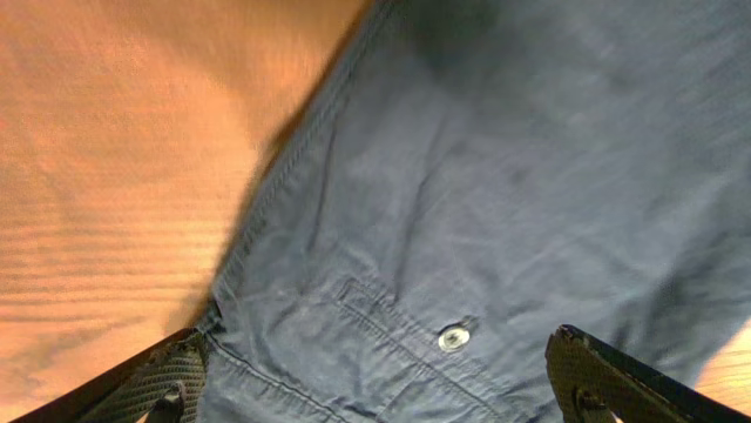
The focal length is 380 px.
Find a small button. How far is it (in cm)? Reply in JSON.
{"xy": [454, 335], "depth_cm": 22.4}
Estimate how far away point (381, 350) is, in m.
0.223
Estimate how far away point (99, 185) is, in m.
0.173
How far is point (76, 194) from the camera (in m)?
0.173
